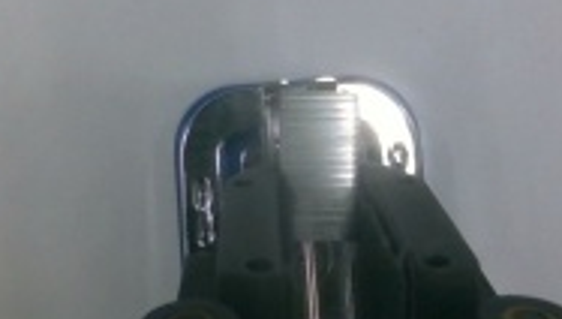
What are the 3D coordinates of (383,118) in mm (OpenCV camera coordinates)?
(23, -9, 152)

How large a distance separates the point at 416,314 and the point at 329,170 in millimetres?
34

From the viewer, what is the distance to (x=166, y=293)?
6.25 inches

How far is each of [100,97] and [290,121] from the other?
0.249ft

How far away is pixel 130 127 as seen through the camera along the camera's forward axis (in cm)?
16.3

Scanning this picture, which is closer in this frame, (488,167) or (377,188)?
(377,188)

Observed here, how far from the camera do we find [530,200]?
0.162 m

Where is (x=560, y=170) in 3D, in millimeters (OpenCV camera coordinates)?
(69, 3, 163)

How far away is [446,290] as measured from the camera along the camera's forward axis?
7.4 centimetres

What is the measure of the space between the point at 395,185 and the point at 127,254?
8.5 centimetres

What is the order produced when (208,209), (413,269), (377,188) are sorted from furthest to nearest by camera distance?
(208,209)
(377,188)
(413,269)

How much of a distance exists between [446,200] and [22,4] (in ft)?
0.387

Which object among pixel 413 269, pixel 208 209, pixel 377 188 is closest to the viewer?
pixel 413 269

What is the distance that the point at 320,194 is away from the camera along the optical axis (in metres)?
0.103

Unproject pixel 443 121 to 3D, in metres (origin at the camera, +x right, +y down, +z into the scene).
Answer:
(0.040, -0.009, 0.164)

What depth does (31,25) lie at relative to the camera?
166 millimetres

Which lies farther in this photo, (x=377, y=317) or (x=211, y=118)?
(x=211, y=118)

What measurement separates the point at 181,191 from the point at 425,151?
61 mm

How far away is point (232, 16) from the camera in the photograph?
0.166 meters

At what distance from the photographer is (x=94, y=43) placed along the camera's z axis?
0.543 feet

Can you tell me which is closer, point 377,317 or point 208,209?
point 377,317

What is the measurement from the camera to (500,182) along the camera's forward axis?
162 millimetres

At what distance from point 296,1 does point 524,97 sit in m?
0.062
